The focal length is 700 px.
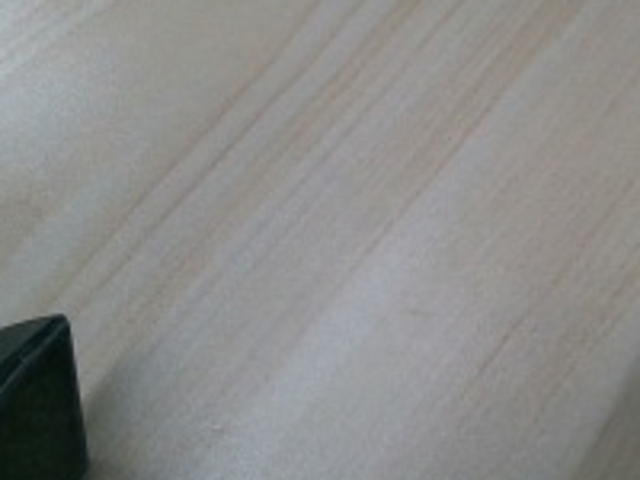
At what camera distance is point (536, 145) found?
0.125 m

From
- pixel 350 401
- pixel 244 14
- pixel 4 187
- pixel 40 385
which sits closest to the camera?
pixel 40 385

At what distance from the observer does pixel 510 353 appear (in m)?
0.105

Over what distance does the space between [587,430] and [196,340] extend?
6.0 centimetres

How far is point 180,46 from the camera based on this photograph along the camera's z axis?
0.459 ft

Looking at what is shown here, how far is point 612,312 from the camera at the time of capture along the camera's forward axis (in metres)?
0.108

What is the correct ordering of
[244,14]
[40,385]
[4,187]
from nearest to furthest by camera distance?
[40,385] → [4,187] → [244,14]

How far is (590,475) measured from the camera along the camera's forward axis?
0.312ft

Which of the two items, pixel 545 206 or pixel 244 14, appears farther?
pixel 244 14

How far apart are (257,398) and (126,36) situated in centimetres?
7.9

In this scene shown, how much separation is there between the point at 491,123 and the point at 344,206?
3.2 centimetres

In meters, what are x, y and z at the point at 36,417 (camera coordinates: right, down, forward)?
(-0.031, 0.020, 0.076)

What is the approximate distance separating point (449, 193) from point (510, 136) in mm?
17

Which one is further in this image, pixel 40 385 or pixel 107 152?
pixel 107 152

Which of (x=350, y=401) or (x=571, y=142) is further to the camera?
(x=571, y=142)

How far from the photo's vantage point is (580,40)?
0.137m

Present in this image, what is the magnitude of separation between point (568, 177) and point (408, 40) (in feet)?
0.139

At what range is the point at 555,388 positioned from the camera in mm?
102

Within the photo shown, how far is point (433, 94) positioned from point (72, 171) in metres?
0.067

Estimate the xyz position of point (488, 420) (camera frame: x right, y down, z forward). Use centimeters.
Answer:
(2.5, 2.7, 10.0)

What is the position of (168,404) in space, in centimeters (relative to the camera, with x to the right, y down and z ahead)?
(-2.3, 2.5, 10.3)

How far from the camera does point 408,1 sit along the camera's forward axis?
0.144m

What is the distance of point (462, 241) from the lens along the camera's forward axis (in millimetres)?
116
